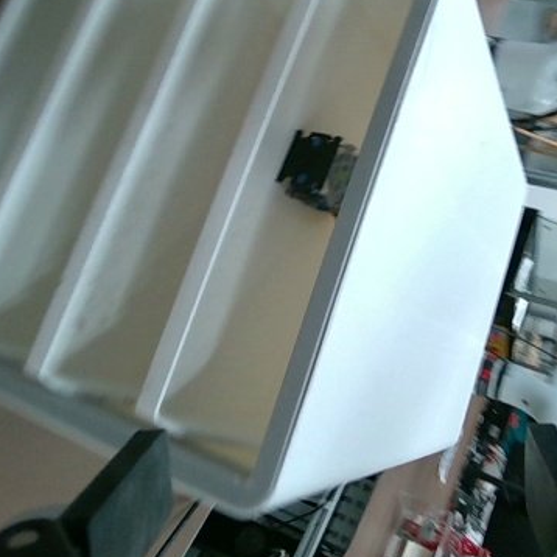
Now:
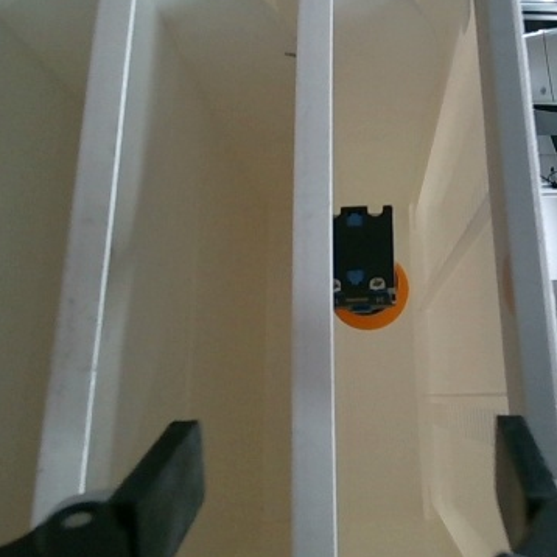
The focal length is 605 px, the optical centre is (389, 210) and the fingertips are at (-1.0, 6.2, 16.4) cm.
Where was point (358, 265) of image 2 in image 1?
[306, 171]
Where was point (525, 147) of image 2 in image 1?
[395, 101]
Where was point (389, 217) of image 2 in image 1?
[336, 145]
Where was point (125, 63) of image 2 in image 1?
[198, 14]
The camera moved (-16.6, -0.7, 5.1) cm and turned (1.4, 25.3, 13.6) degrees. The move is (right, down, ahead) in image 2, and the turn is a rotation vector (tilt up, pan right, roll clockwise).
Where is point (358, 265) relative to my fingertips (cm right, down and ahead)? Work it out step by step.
In image 1: (306, 171)
Lens distortion: small
Corrected for the turn = (306, 171) rotated by (-1.4, -25.3, -13.6) degrees = (-9, 241)
Shift in x = -9 - 358 = -367 px
Pixels from centre = -9 - 389 = -398 px
Depth = (focal length * move right - pixels from centre * move ahead) / shift = (605 * (-16.6) - (-398) * 5.1) / (-367) = (-10043 - (-2029.8)) / (-367) = -8013.2 / (-367) = 21.8 cm
Right of the camera = (x - centre x) * depth / focal length = (358 - 389) * 21.8 / 605 = -1.1 cm
Down from the camera = (y - centre y) * depth / focal length = (265 - 210) * 21.8 / 605 = 2.0 cm
From the fingertips = (right, down, depth) - fingertips = (-1.1, 2.0, 21.8) - (-1.0, 6.2, 16.4) = (-0.1, -4.2, 5.4) cm
Between the fingers? no
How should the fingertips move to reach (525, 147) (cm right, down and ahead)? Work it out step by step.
In image 1: (395, 101)
Lens distortion: small
Corrected for the turn = (395, 101) rotated by (-1.4, -25.3, -13.6) degrees = (85, 141)
Shift in x = 85 - 525 = -440 px
Pixels from centre = 85 - 389 = -304 px
Depth = (focal length * move right - pixels from centre * move ahead) / shift = (605 * (-16.6) - (-304) * 5.1) / (-440) = (-10043 - (-1550.4)) / (-440) = -8492.6 / (-440) = 19.3 cm
Right of the camera = (x - centre x) * depth / focal length = (525 - 389) * 19.3 / 605 = 4.3 cm
Down from the camera = (y - centre y) * depth / focal length = (147 - 210) * 19.3 / 605 = -2.0 cm
From the fingertips = (right, down, depth) - fingertips = (4.3, -2.0, 19.3) - (-1.0, 6.2, 16.4) = (5.3, -8.2, 2.9) cm
Between the fingers? no
